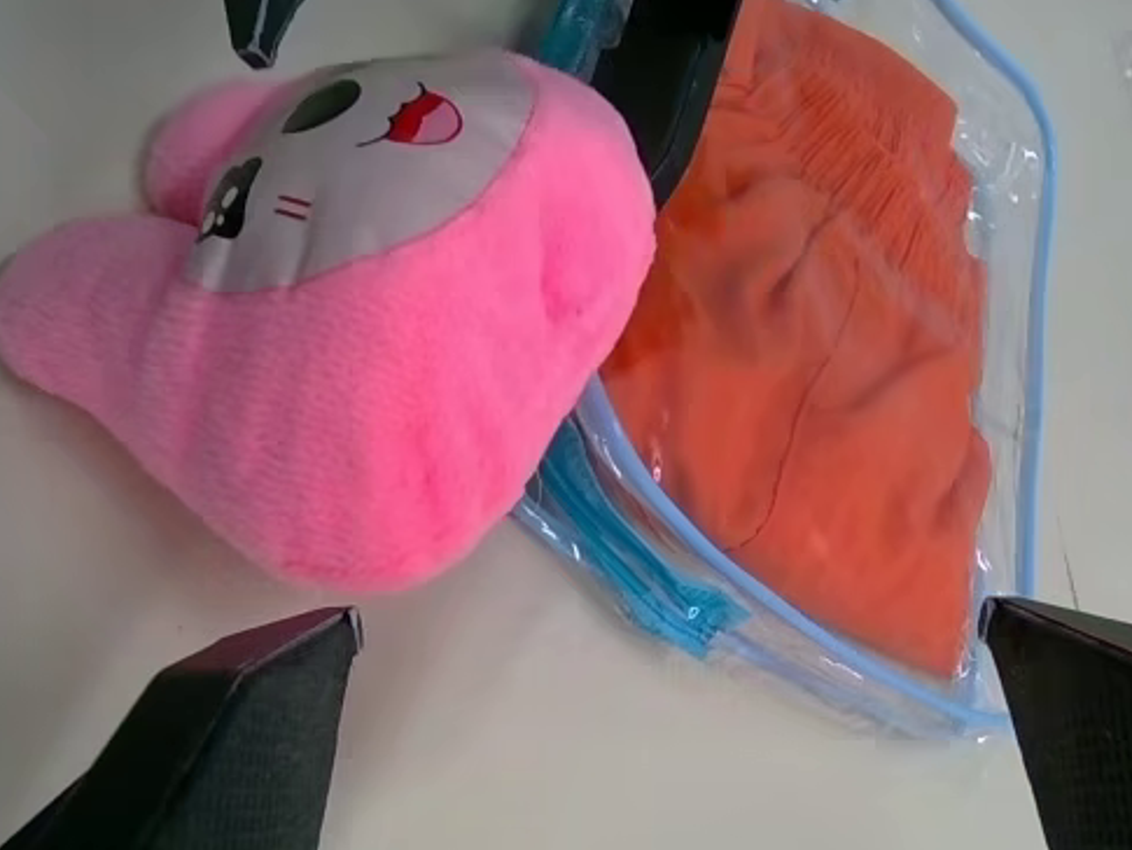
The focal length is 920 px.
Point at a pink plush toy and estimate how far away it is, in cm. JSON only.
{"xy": [374, 286], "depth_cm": 11.9}
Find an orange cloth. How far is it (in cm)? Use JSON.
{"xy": [794, 367], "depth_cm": 24.7}
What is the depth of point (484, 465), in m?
0.132
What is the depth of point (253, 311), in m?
0.125
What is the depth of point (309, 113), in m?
0.141
